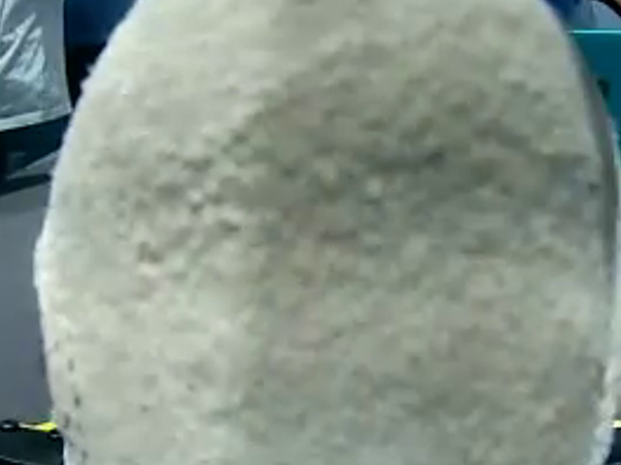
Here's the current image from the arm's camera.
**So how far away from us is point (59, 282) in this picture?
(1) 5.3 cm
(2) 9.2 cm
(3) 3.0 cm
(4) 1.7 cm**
(1) 5.3 cm

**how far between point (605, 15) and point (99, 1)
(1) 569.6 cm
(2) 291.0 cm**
(2) 291.0 cm

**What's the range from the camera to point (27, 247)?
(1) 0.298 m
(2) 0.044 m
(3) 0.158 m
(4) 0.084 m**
(1) 0.298 m

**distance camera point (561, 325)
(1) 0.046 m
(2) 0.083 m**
(1) 0.046 m

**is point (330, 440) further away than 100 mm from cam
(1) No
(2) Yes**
(1) No

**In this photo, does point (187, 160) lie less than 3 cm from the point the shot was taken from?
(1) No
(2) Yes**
(1) No

